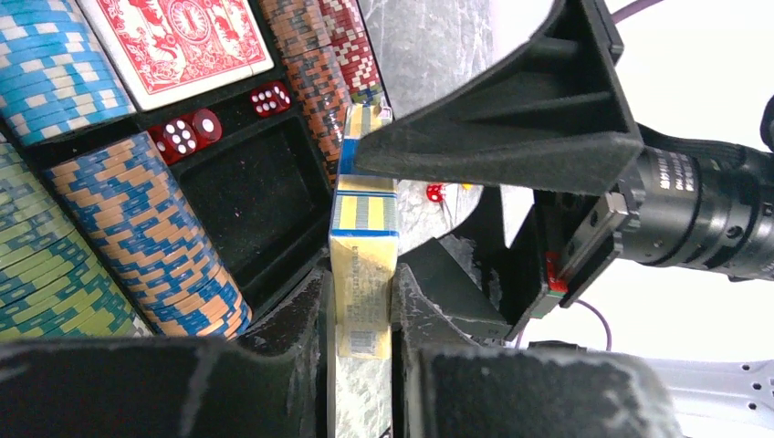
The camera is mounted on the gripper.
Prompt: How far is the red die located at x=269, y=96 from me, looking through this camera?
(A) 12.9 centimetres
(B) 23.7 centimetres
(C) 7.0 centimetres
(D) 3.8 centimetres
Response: (B) 23.7 centimetres

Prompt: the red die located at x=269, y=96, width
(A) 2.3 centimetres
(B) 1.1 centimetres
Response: (A) 2.3 centimetres

